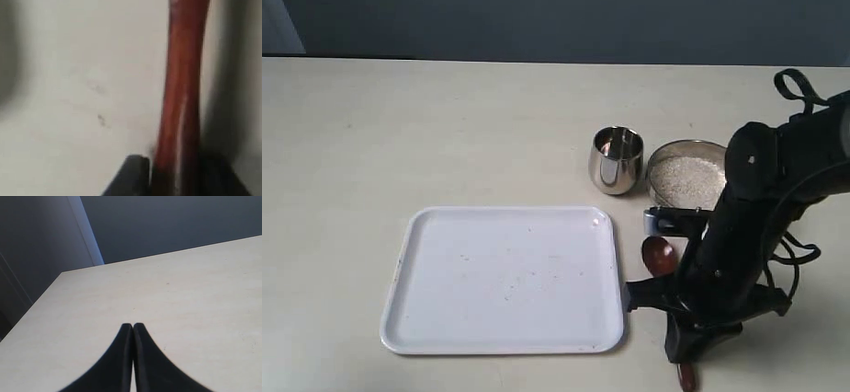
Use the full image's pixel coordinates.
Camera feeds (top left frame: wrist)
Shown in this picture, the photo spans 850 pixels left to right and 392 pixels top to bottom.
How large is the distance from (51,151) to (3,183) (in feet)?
0.09

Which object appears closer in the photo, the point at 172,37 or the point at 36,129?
the point at 172,37

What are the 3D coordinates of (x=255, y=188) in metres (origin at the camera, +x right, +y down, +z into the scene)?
(0.034, 0.024, 0.113)

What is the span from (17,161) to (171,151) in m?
0.06

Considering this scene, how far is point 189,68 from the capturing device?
0.09m

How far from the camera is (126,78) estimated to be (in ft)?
0.35

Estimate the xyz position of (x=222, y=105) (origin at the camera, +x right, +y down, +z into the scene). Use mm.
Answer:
(22, 2, 101)

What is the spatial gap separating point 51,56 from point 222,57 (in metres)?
0.04

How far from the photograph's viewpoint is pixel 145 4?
9.2 cm

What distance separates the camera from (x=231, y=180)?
0.324 feet

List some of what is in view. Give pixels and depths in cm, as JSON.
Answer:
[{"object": "spoon", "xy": [184, 57], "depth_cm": 8.9}]

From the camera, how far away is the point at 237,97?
0.321ft

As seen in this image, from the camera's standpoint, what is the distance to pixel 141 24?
0.10 metres

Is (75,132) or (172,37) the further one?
(75,132)

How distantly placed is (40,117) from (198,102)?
49 mm

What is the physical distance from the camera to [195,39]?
86mm

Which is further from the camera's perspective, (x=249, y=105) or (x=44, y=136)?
(x=44, y=136)

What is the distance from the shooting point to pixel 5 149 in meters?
0.14
